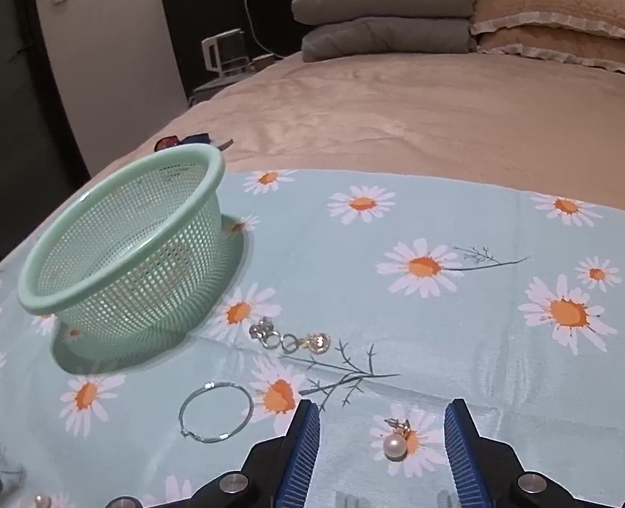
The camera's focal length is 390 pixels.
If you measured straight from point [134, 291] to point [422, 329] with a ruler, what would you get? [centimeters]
19.1 cm
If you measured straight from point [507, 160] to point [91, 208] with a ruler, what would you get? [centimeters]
44.5 cm
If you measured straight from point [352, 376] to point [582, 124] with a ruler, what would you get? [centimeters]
52.4 cm
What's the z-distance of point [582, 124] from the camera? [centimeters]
45.3 cm
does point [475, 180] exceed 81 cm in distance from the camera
no
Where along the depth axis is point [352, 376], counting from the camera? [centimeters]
20.7 cm
